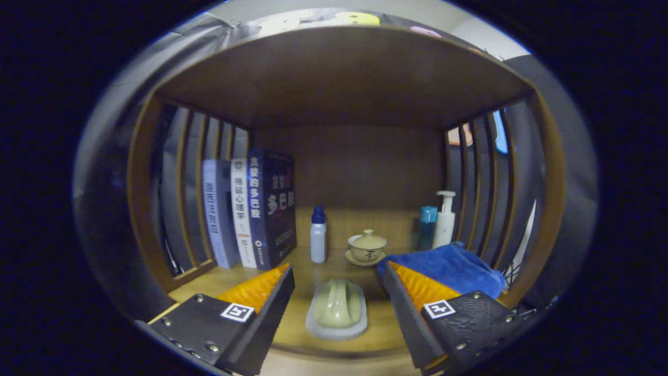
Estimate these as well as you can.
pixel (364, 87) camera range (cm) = 24.1
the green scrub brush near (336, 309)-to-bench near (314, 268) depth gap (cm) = 18.2
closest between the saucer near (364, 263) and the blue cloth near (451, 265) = blue cloth
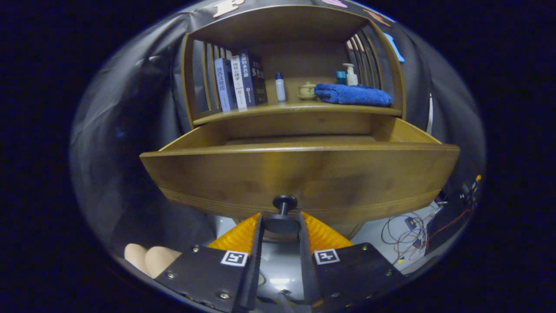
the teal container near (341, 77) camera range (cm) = 41.8
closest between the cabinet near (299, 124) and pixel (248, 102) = cabinet near (299, 124)
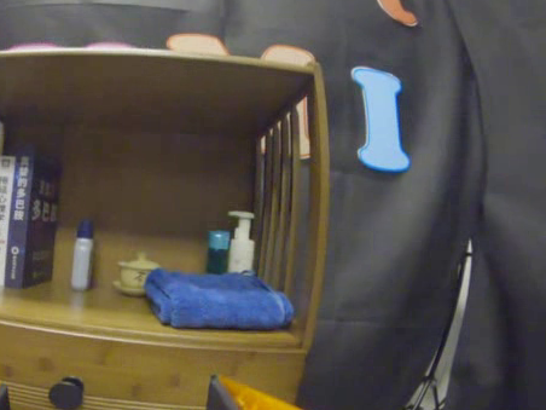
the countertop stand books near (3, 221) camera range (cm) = 53.5
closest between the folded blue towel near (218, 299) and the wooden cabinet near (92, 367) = wooden cabinet
